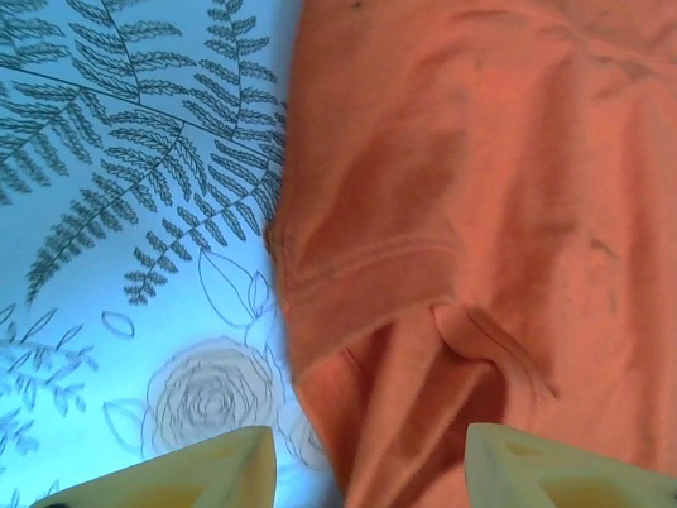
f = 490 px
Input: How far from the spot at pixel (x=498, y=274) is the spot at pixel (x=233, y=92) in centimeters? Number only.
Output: 11.9
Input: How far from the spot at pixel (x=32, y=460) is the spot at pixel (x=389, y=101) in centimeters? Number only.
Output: 13.7
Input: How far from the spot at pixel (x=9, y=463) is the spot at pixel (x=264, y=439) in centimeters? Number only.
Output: 7.4
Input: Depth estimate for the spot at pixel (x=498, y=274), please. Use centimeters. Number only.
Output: 19.1
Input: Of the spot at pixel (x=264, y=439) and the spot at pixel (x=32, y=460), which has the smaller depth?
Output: spot at pixel (x=264, y=439)
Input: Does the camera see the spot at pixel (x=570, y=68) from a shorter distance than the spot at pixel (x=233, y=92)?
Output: nope
